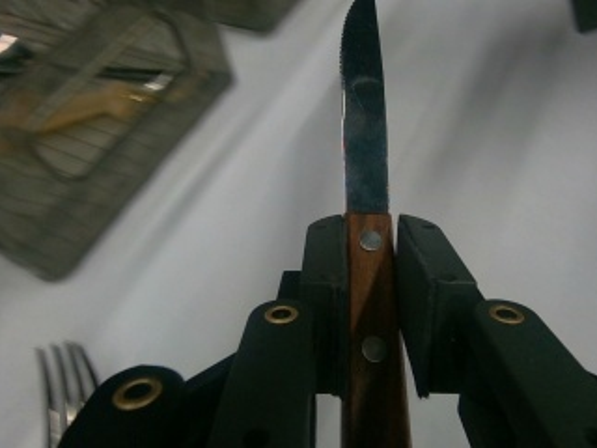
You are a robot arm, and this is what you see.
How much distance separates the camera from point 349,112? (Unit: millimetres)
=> Roughly 121 mm.
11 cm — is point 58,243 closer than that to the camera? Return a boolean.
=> False
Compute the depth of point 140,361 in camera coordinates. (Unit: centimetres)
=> 16.6 cm from the camera.
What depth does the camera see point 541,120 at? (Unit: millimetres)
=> Maybe 203 mm.
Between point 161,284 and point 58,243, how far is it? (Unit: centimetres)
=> It's about 4.5 cm.
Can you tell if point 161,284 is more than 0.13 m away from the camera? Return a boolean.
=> True
